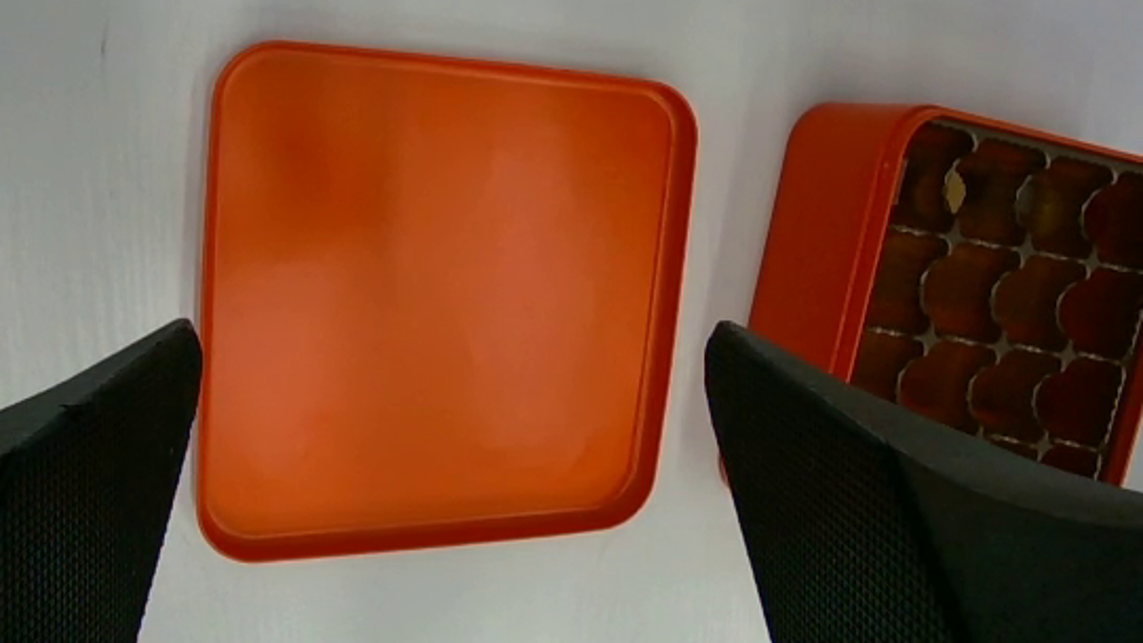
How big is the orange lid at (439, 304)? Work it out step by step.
Physical span ≈ 18.7 cm
Endpoints: (421, 545), (458, 62)
Span in pixels = √((458 - 421)² + (545 - 62)²) = 484 px
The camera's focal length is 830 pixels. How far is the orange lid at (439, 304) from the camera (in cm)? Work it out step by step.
Depth = focal length · physical span / span in pixels = 830 · 18.7 / 484 = 32.1 cm
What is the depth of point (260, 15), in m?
0.274
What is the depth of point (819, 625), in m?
0.104
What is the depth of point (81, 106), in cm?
26.1
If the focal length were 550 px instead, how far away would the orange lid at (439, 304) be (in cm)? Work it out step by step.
Depth = focal length · physical span / span in pixels = 550 · 18.7 / 484 = 21.2 cm
